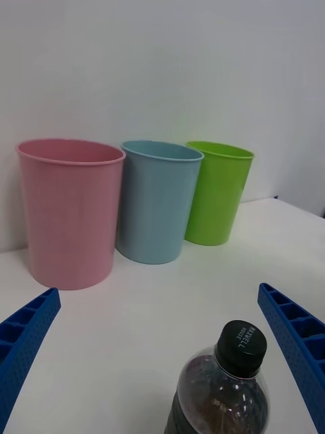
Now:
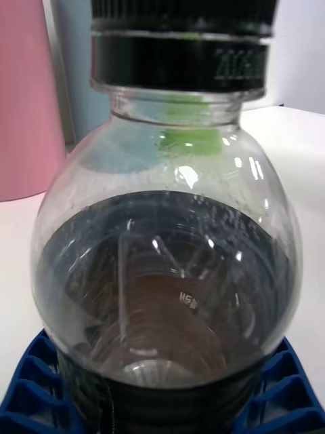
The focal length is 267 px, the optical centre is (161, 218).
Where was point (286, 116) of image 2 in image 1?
[278, 213]
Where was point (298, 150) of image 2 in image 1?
[286, 255]
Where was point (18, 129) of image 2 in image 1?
[92, 245]
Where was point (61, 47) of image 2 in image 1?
[123, 180]
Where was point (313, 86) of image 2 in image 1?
[302, 184]
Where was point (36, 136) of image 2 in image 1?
[101, 247]
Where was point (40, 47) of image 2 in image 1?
[116, 193]
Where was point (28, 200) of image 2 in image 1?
[87, 290]
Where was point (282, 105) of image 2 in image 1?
[276, 197]
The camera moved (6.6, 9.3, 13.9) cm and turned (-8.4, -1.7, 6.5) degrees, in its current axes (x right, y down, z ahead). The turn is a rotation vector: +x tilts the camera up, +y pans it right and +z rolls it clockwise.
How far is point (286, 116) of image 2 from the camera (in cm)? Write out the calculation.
Same point in image 1: (278, 213)
Lens distortion: small
Without the rotation = (278, 213) rotated by (8.4, 1.7, -6.5) degrees = (286, 159)
Disparity in y = 159 − 116 = 43 px
Pixels from centre = 159 − 218 = -59 px
Depth = (focal length × move down − pixels from centre × move ahead) ÷ disparity = (267 × 9.3 − (-59) × 13.9) ÷ 43 = (2483.1 − (-820.1)) ÷ 43 = 3303.2 ÷ 43 = 76.8 cm
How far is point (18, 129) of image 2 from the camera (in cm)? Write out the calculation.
Same point in image 1: (92, 245)
Lens distortion: small
Without the rotation = (92, 245) rotated by (8.4, 1.7, -6.5) degrees = (102, 213)
Disparity in x = 102 − 18 = 84 px
Pixels from centre = 102 − 161 = -59 px
Depth = (focal length × move right − pixels from centre × move ahead) ÷ disparity = (267 × 6.6 − (-59) × 13.9) ÷ 84 = (1762.2 − (-820.1)) ÷ 84 = 2582.3 ÷ 84 = 30.7 cm
